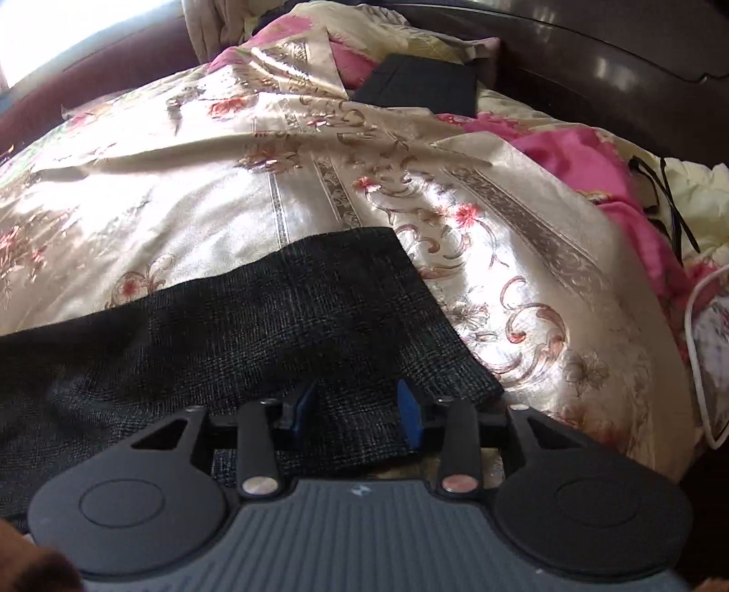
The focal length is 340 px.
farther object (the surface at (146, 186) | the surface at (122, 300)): The surface at (146, 186)
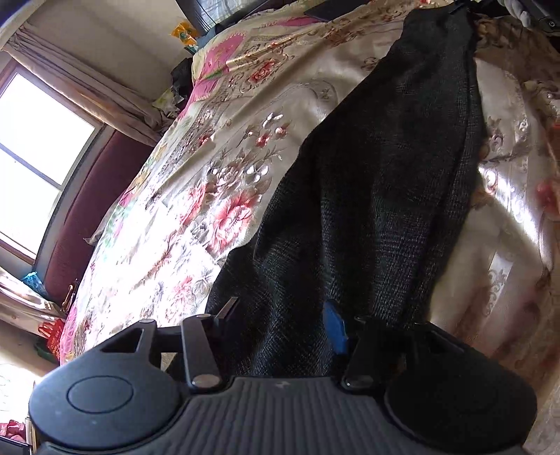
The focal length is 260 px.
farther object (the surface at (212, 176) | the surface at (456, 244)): The surface at (212, 176)
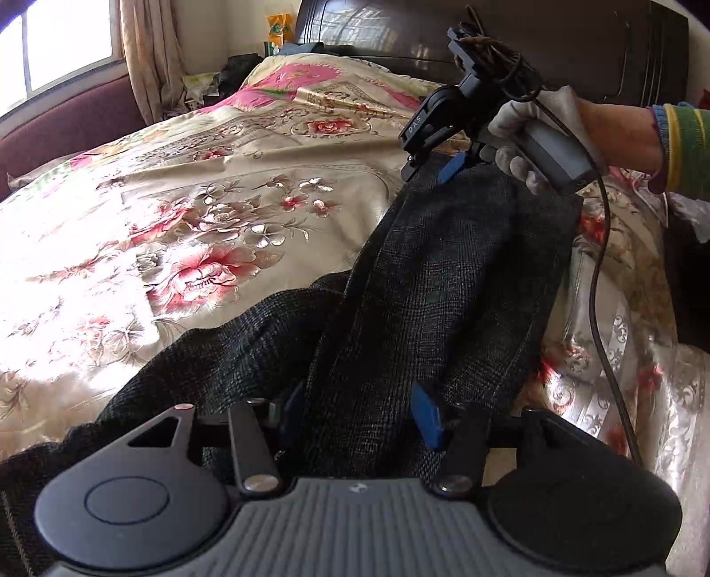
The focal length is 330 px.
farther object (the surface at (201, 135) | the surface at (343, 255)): The surface at (201, 135)
